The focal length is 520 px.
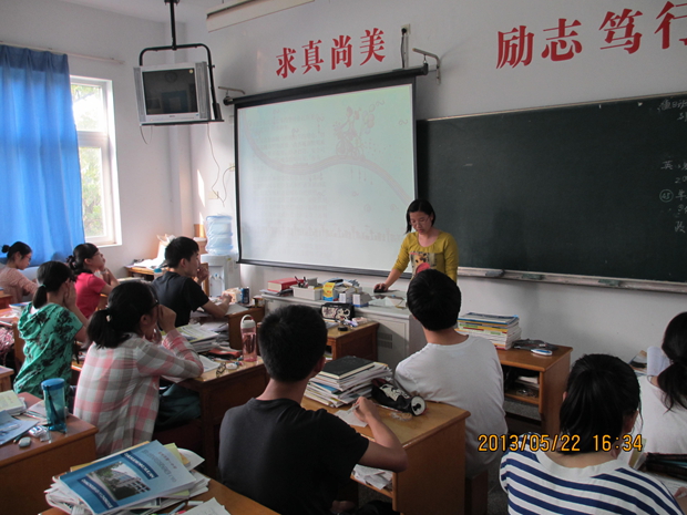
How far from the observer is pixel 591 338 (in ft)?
11.5

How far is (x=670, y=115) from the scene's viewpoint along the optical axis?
3.09 m

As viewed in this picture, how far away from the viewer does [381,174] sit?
4.36 meters

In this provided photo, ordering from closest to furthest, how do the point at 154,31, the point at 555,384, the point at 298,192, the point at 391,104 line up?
the point at 555,384
the point at 391,104
the point at 298,192
the point at 154,31

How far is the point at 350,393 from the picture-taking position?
197cm

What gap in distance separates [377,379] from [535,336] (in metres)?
2.14

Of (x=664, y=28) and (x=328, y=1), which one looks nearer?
(x=664, y=28)

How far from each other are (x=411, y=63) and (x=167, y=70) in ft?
7.63

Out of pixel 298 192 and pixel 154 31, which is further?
pixel 154 31

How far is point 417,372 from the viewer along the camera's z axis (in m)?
2.00

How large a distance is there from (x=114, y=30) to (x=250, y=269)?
2977 mm

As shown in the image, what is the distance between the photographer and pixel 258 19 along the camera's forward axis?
205 inches

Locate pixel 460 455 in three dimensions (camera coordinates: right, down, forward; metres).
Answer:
(0.43, 0.72, 1.89)

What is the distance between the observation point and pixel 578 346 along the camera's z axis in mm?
3574

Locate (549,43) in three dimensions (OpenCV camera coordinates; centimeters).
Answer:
(139, -144, 350)

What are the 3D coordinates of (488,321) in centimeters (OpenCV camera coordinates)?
(86, 38, 307)

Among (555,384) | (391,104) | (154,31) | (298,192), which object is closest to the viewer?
(555,384)

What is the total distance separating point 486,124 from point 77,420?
3182 millimetres

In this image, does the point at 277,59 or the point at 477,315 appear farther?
the point at 277,59

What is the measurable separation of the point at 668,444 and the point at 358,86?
3519 millimetres

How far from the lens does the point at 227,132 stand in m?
5.71

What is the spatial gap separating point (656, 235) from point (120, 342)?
3067 millimetres

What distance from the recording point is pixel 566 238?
352 cm
